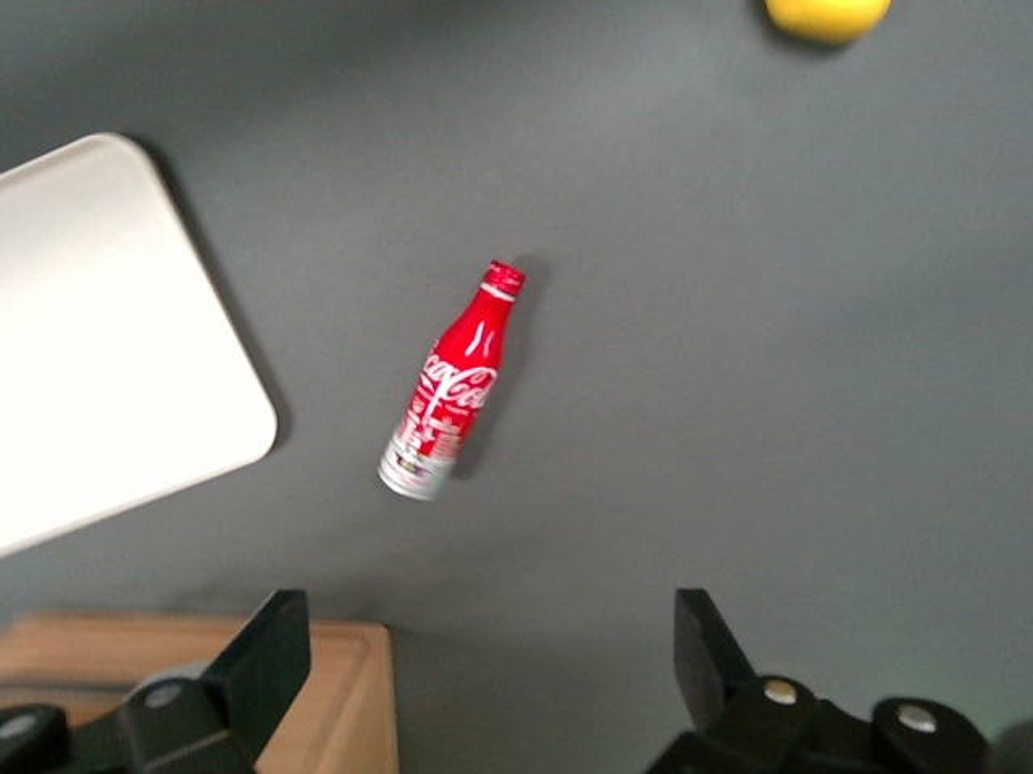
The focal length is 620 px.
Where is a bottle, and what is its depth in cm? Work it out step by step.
Location: (446, 387)
Endpoints: (400, 494), (512, 267)
Span in pixels = √((512 − 400)² + (494 − 267)²) = 253 px
Real span ≈ 19.0 cm
Depth = focal length × real span ÷ span in pixels = 620 × 19.0 ÷ 253 = 46.6 cm
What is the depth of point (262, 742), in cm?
11.8
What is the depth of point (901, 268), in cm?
45.6
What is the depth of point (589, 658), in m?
0.55
